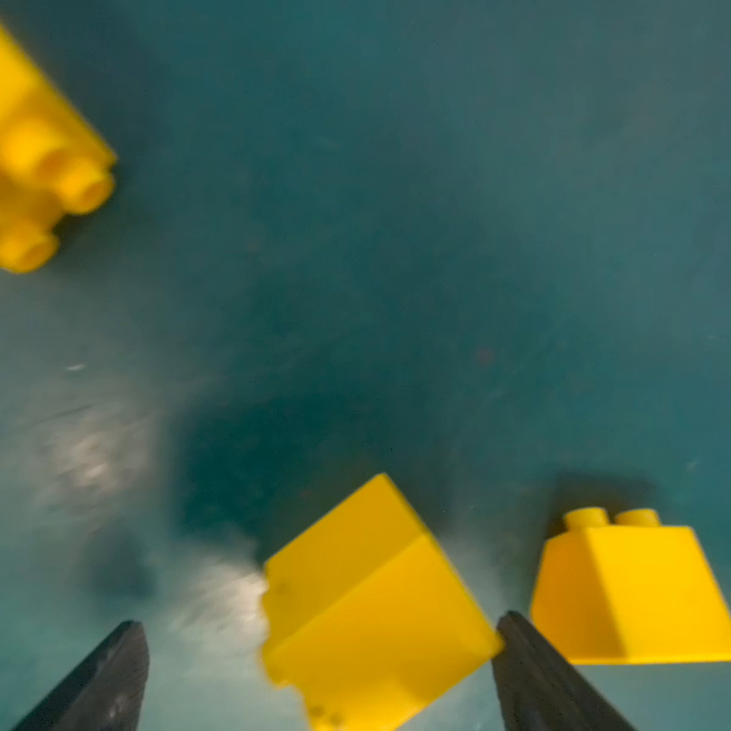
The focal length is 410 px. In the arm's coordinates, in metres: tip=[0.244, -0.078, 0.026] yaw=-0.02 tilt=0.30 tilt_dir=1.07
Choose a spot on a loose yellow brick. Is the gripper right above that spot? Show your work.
Loose yellow brick: at (376, 608)
Spot straight below the gripper: (316, 612)
Gap right in the picture ≈ 0.009 m
Gap up in the picture ≈ 0.011 m
Picture right, in the arm's axes = (cos(yaw), sin(yaw)) = (cos(-0.02), sin(-0.02)) = (1.000, -0.020)
Picture up, in the arm's axes = (-sin(yaw), cos(yaw)) = (0.020, 1.000)
Move = gap right · picture right + gap up · picture up = 0.009 · (1.000, -0.020) + 0.011 · (0.020, 1.000) = (0.009, 0.011) m
Goal = tip + move = (0.244, -0.078) + (0.009, 0.011) = (0.253, -0.067) m
Distance to move = √(0.009² + 0.011²) = 0.014 m
Lined up (within 0.02 m)? 0.014 < 0.02, so yes
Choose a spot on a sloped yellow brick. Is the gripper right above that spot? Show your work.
Sloped yellow brick: at (635, 596)
Spot straight below the gripper: (316, 612)
Gap right in the picture ≈ 0.075 m
Gap up in the picture ≈ 0.002 m
Picture right, in the arm's axes = (cos(yaw), sin(yaw)) = (cos(-0.02), sin(-0.02)) = (1.000, -0.020)
Picture up, in the arm's axes = (-sin(yaw), cos(yaw)) = (0.020, 1.000)
Move = gap right · picture right + gap up · picture up = 0.075 · (1.000, -0.020) + 0.002 · (0.020, 1.000) = (0.075, 0.001) m
Goal = tip + move = (0.244, -0.078) + (0.075, 0.001) = (0.319, -0.077) m
Distance to move = √(0.075² + 0.001²) = 0.075 m
Lined up (within 0.02 m)? 0.075 ≥ 0.02, so no
